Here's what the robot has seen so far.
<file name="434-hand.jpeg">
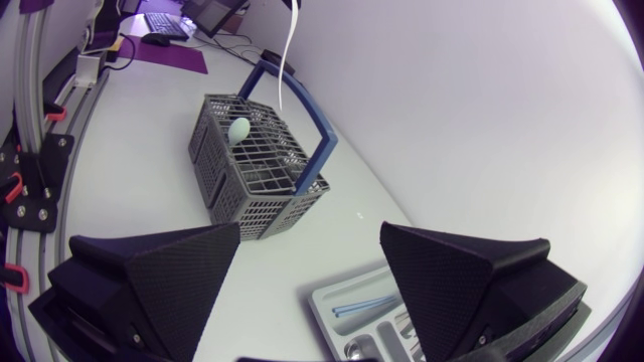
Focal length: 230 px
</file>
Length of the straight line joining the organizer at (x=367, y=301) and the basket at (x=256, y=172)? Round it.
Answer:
31 centimeters
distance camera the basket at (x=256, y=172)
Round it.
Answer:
27 centimeters
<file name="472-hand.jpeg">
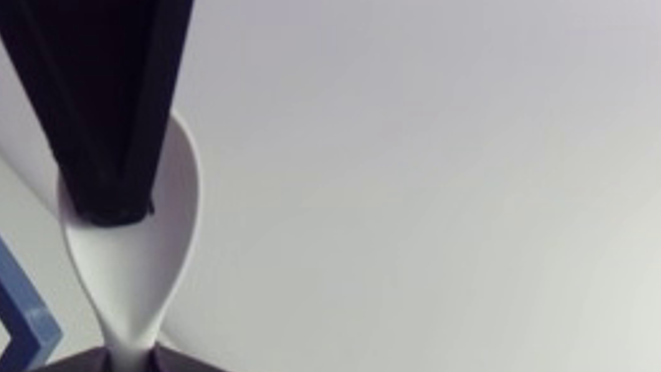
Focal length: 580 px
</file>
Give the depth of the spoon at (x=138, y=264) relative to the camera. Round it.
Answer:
10 centimeters
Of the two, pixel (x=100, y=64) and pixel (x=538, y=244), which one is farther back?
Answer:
pixel (x=538, y=244)
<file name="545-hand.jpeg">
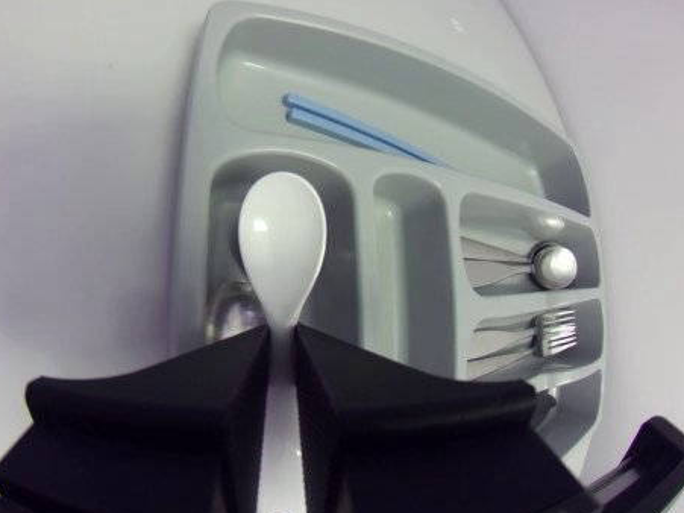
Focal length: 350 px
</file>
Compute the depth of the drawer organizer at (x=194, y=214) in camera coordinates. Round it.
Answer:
11 centimeters
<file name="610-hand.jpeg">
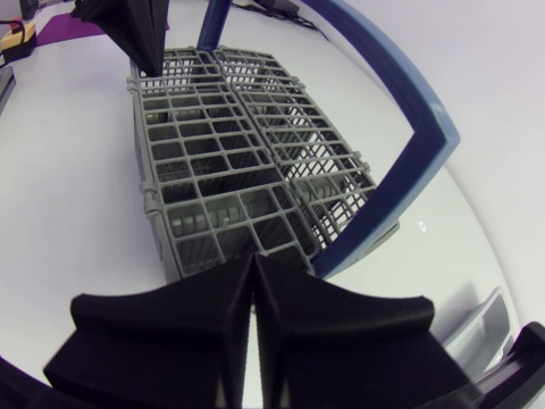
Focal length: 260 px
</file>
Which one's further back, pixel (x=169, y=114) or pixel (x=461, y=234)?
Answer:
pixel (x=461, y=234)
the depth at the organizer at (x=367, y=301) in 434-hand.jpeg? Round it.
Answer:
37 centimeters
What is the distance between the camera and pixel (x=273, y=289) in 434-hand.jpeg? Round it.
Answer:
29 centimeters
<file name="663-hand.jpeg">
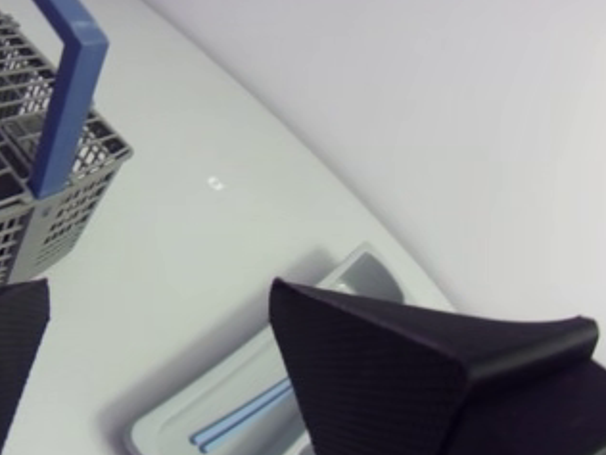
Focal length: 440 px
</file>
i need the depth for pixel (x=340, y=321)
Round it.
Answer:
8 centimeters
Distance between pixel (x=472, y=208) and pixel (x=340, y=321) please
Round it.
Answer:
65 centimeters
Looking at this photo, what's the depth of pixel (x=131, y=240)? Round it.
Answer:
36 centimeters
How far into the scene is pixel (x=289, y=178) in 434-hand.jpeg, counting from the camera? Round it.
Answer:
29 centimeters
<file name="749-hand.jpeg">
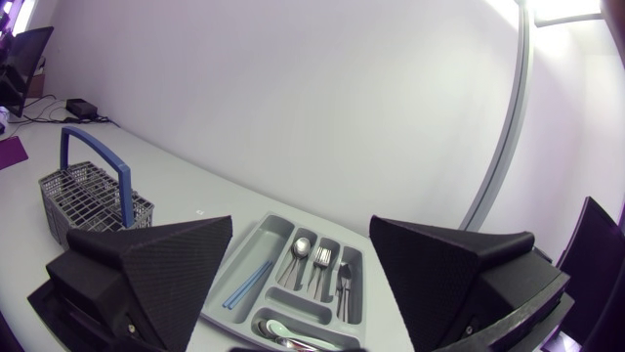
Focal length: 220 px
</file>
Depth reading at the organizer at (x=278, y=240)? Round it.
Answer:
57 centimeters
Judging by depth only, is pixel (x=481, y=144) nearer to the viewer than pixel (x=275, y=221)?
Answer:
no
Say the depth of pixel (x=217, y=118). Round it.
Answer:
76 centimeters
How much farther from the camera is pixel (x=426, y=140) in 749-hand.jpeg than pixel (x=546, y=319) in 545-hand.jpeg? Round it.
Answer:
46 centimeters
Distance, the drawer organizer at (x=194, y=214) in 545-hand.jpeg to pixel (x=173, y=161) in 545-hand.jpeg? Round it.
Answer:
5 centimeters
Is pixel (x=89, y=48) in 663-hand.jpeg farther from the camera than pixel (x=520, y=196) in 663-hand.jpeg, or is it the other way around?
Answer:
pixel (x=520, y=196) in 663-hand.jpeg
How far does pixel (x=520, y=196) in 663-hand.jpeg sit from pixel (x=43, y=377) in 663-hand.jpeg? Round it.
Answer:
67 centimeters
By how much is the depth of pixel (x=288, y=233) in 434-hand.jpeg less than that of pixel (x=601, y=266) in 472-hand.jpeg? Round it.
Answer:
33 centimeters
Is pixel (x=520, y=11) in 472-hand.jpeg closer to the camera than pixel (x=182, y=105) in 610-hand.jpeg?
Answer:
no
